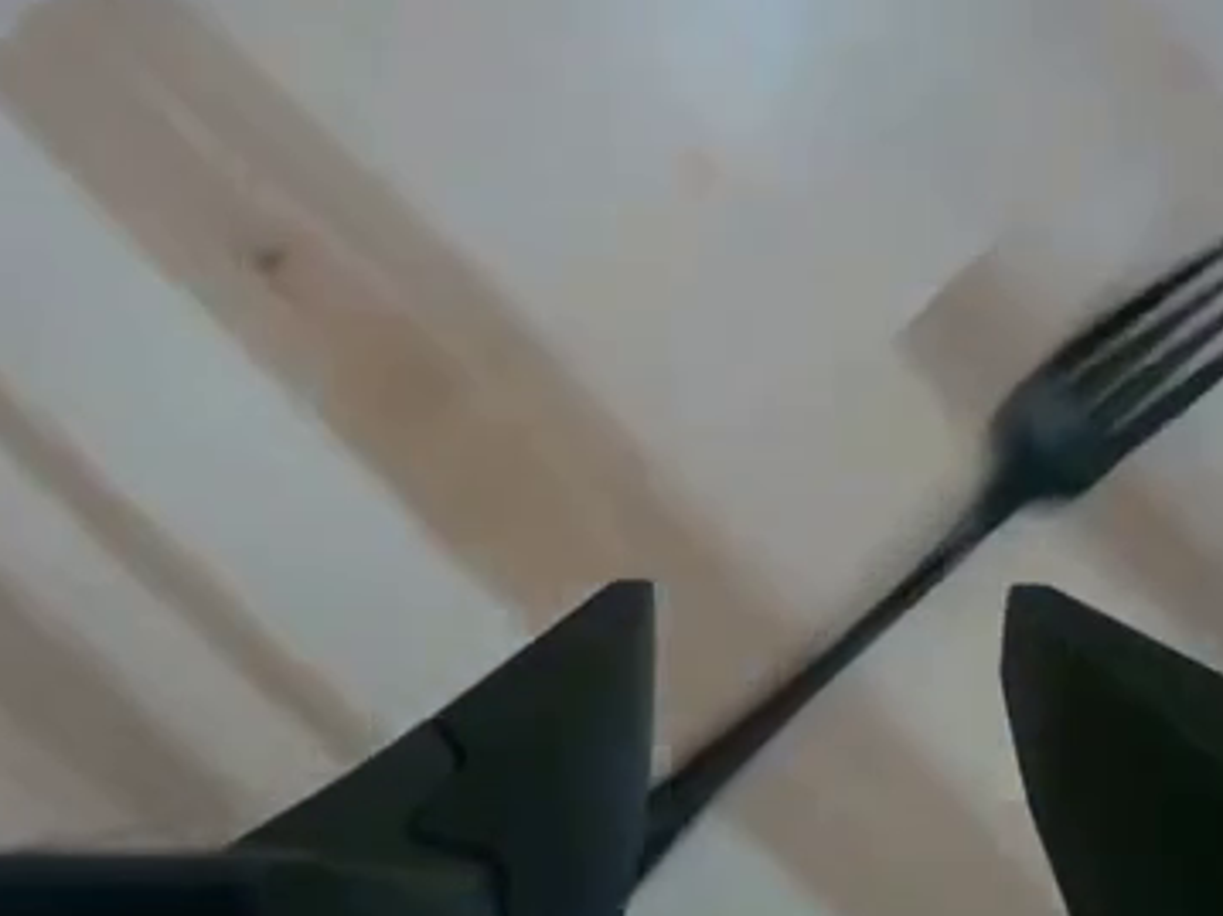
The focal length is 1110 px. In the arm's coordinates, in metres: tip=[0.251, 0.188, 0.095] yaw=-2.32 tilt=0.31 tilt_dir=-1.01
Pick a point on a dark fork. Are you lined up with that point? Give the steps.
Dark fork: pixel (1139, 369)
Going straight down, the gripper lands at: (737, 494)
Error right in the picture: about 0.082 m
Error up in the picture: about 0.026 m
Picture right, in the arm's axes = (cos(yaw), sin(yaw)) = (cos(-2.32), sin(-2.32)) = (-0.681, -0.732)
Picture up, in the arm's axes = (-sin(yaw), cos(yaw)) = (0.732, -0.681)
Move = error right * picture right + error up * picture up = 0.082 * (-0.681, -0.732) + 0.026 * (0.732, -0.681) = (-0.037, -0.078) m
Goal = tip + move = (0.251, 0.188) + (-0.037, -0.078) = (0.214, 0.110) m
Length of the move = sqrt((-0.037)^2 + (-0.078)^2) = 0.086 m
Lined up (within 0.02 m)? 0.086 >= 0.02, so no
